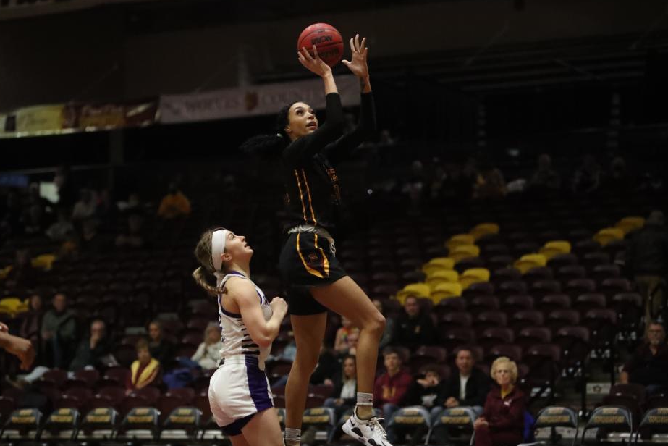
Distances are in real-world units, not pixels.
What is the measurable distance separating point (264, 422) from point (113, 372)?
8455 mm

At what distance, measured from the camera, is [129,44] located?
23821 millimetres

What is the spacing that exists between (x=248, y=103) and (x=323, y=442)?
8.16m

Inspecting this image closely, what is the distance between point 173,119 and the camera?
18177 millimetres

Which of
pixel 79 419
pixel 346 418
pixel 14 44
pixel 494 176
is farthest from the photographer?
pixel 14 44

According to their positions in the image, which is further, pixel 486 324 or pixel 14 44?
pixel 14 44

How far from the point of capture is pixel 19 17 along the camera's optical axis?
62.0ft

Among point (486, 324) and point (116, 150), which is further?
point (116, 150)

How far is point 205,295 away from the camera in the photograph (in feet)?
56.7

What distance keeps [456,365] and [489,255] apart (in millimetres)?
4147

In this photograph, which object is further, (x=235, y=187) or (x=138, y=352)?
(x=235, y=187)

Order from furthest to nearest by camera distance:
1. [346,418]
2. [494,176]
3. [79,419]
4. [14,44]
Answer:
1. [14,44]
2. [494,176]
3. [79,419]
4. [346,418]

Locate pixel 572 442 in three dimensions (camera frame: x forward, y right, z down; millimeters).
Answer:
(10394, 2338, 2149)

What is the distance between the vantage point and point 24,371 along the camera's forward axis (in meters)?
15.1

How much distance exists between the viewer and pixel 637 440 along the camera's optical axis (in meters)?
9.71

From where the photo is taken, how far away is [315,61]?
557cm

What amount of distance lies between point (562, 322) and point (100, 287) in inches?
317

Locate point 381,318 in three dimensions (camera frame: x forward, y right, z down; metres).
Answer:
(5.62, 0.25, 0.50)

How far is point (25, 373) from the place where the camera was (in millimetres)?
15067

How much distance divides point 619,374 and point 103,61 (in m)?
15.1

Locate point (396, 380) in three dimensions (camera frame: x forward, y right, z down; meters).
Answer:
(11.14, 0.66, 1.66)

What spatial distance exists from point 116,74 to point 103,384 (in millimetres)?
11891

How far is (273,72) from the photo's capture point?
21985mm
